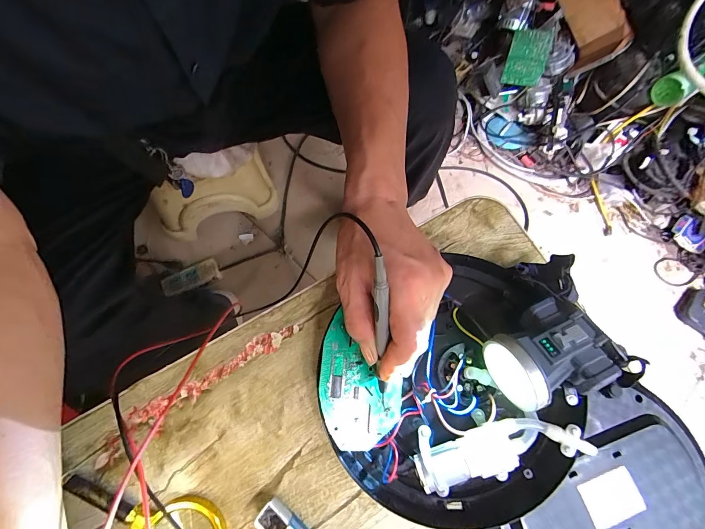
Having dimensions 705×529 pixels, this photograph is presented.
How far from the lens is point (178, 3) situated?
24.6cm

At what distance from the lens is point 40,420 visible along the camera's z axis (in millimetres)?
242

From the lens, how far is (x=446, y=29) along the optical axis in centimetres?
93.8

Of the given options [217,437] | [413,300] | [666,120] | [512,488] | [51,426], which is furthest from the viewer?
[666,120]

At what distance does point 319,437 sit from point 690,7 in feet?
3.540

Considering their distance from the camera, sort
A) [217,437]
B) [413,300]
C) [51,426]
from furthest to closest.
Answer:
[217,437], [51,426], [413,300]

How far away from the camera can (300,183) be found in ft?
3.032

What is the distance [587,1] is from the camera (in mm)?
806

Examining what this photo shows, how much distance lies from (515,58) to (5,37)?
1.000 meters

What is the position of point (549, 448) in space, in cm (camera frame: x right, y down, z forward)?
(15.8, 14.7, 26.9)

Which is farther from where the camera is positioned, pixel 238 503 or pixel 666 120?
pixel 666 120

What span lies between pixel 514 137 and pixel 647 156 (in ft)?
1.032

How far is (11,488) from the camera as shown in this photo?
0.214 metres

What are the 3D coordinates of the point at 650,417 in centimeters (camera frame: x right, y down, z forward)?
(27.9, 14.3, 31.5)

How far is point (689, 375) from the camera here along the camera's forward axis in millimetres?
827

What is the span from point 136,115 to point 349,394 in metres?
0.346

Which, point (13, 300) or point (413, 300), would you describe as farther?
point (13, 300)

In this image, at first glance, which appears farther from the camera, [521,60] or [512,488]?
[521,60]

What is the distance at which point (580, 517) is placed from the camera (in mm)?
286

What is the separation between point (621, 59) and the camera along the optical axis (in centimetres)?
81.0

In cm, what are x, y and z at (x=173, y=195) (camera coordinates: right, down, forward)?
(-38.2, -14.7, 71.8)

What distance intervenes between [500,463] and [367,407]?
0.360ft

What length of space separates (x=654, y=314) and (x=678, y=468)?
29.85 inches
